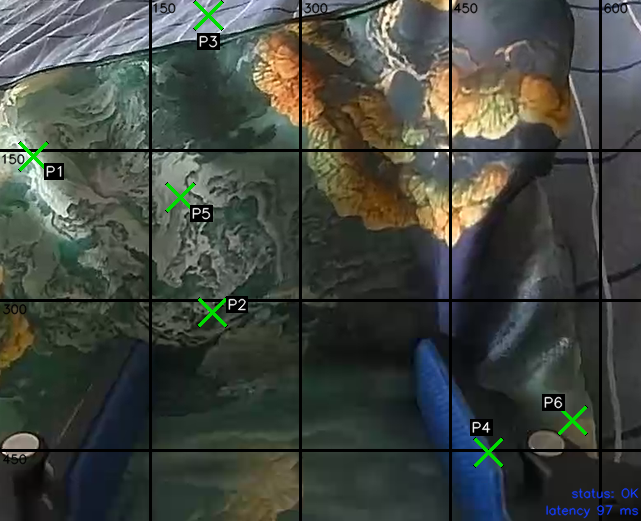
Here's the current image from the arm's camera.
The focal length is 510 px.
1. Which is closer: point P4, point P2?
point P4
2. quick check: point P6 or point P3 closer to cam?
point P6
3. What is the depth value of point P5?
approx. 13.9 cm
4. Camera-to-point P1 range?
approx. 14.9 cm
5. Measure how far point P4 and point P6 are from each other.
approx. 3.1 cm
